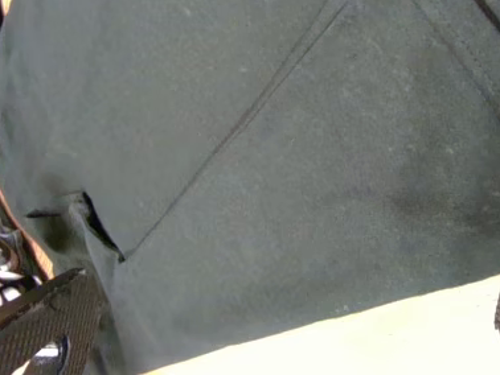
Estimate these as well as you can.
The grey garment at (x=270, y=73) sits 144 millimetres from the gripper's fingertips.
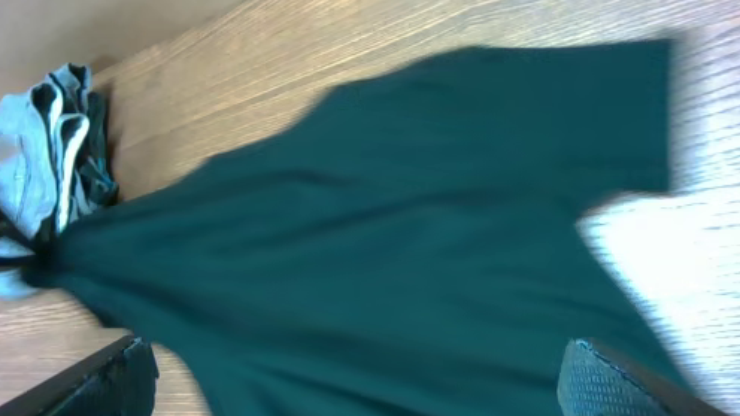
The black fabric at (x=366, y=279) sits 355 millimetres from the gripper's fingertips.
